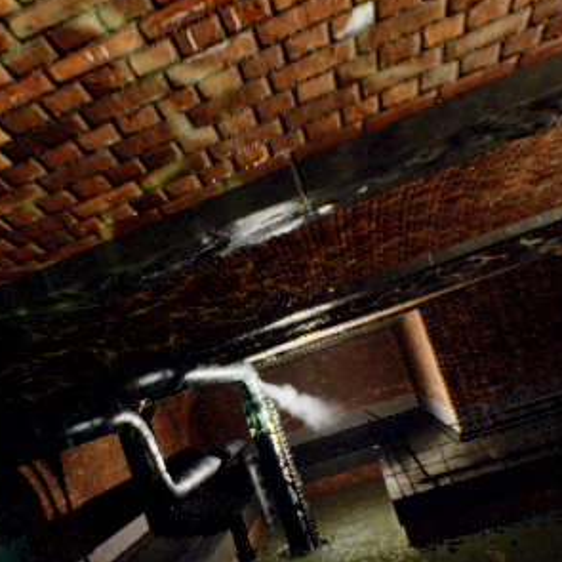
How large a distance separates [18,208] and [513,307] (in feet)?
53.7

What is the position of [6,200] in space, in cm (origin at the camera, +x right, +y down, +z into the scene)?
(-108, -30, 237)

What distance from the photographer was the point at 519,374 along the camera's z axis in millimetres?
16856

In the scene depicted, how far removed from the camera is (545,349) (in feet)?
55.4

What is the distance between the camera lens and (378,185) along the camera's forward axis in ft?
10.3

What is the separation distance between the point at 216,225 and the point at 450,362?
15284mm

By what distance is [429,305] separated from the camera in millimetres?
17344

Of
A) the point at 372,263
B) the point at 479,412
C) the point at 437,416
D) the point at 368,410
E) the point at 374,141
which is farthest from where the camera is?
the point at 368,410

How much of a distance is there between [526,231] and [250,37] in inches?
245

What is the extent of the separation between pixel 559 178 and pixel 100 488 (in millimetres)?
12694

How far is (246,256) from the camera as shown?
5.83m

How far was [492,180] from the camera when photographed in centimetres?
631

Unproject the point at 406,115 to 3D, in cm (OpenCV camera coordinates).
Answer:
(51, -66, 278)

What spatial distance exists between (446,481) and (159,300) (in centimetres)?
1108

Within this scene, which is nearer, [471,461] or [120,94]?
[120,94]

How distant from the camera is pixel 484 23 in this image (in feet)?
8.02

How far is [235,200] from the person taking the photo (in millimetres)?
2820

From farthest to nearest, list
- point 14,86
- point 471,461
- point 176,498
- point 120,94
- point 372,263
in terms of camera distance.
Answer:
point 471,461, point 176,498, point 372,263, point 120,94, point 14,86

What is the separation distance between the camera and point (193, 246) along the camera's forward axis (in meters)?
2.95

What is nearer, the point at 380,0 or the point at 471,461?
the point at 380,0

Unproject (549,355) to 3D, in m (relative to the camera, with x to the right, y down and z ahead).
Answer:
(7.00, 2.10, 16.85)

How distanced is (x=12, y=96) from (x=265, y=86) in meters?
0.87

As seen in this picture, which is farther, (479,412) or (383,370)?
(383,370)
